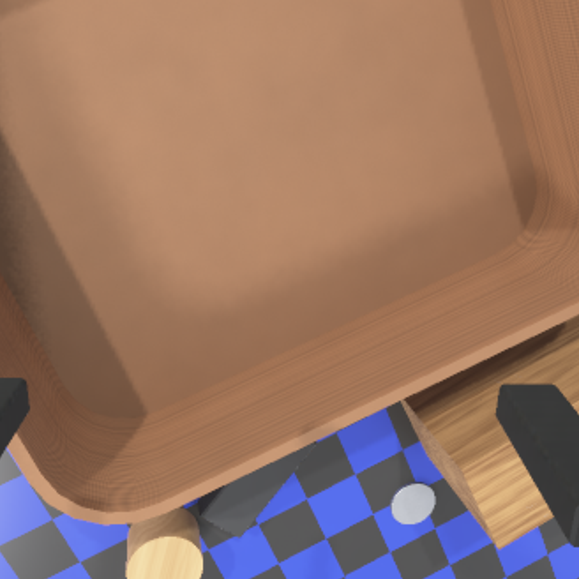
Operator: To aim at the block @ x=249, y=493, where should the TCP go, across and up or down (centimeters)? Return JSON. Use signs: + is left and up.
Robot: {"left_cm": 0.9, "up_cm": -14.9}
Operator: Calculate the gripper-frame translation, excluding approach, that aligns the gripper with the coin @ x=412, y=502. Give it in centimeters. Return JSON. Use signs: + is left and up.
Robot: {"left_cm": -7.8, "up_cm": -17.9}
Operator: Range to the cylinder @ x=165, y=556 (centimeters)? Return JSON.
Robot: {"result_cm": 28.6}
Operator: What would it take, sideways and vertically, for the arm to point at the bin @ x=196, y=99 (centimeters)? Return JSON. Use signs: + is left and up.
Robot: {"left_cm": 2.9, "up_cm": 3.6}
Operator: The surface at x=226, y=4 on the left side of the tool? Return JSON.
Robot: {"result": true}
Operator: Seen from my wrist camera, is the cylinder @ x=165, y=556 above or below my line, and how far (centimeters)? Return JSON. Count up as positive.
Robot: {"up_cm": -16.8}
